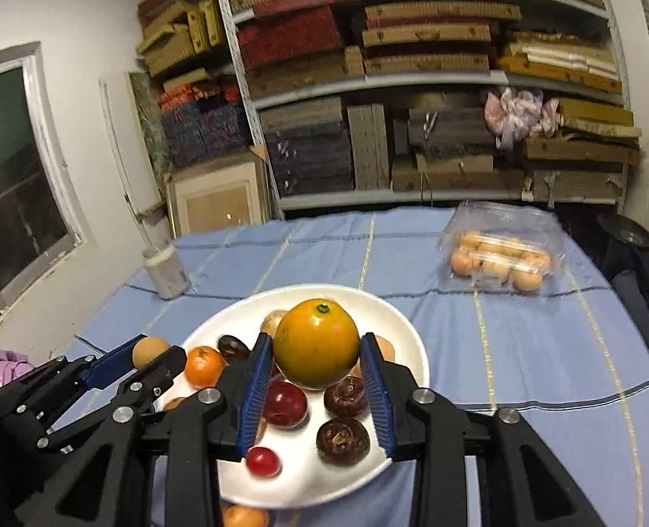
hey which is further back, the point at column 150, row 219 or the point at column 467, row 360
The point at column 150, row 219.
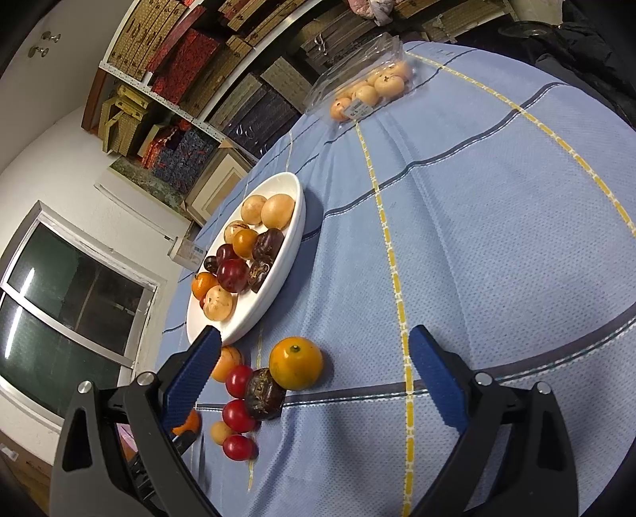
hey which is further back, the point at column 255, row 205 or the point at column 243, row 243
The point at column 255, row 205.
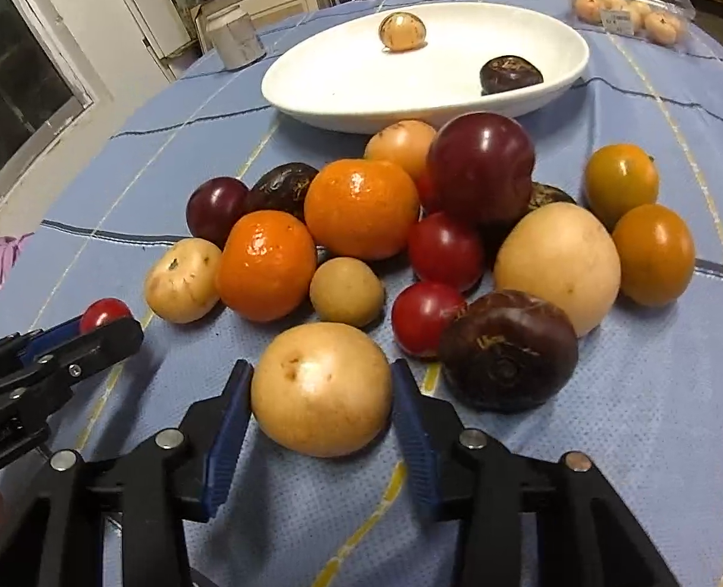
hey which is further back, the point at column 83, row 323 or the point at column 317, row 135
The point at column 317, row 135.
